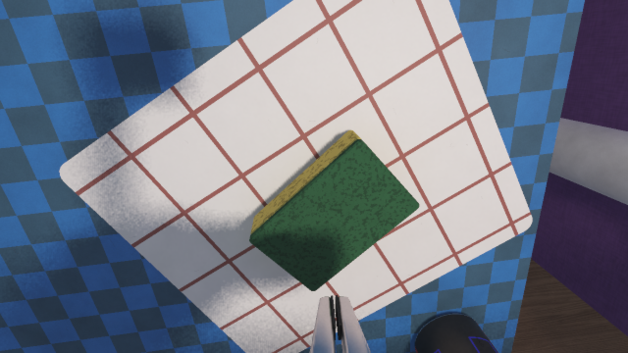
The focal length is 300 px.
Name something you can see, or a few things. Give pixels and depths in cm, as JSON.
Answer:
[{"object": "sponge", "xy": [332, 213], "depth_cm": 20.2}]

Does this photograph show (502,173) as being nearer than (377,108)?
No

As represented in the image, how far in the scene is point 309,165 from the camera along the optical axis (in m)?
0.224

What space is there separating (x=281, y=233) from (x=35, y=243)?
0.191m

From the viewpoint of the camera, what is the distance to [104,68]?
0.190 m

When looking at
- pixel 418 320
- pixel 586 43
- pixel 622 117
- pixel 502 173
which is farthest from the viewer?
pixel 586 43

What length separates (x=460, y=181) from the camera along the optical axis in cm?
24.0

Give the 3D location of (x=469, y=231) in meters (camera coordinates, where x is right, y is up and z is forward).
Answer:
(0.134, -0.048, 0.258)

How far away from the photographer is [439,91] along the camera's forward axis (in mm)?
213

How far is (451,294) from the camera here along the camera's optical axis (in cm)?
28.3

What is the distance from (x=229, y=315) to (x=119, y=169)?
0.504 feet

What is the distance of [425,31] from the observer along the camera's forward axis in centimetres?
19.8

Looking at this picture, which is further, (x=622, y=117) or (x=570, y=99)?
(x=570, y=99)

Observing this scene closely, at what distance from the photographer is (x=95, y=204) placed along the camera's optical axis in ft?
0.724

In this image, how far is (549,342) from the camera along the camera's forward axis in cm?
152.0

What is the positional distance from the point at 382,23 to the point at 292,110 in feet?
0.264

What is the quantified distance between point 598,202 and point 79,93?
758mm

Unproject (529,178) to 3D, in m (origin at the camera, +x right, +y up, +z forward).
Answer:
(0.176, -0.002, 0.245)
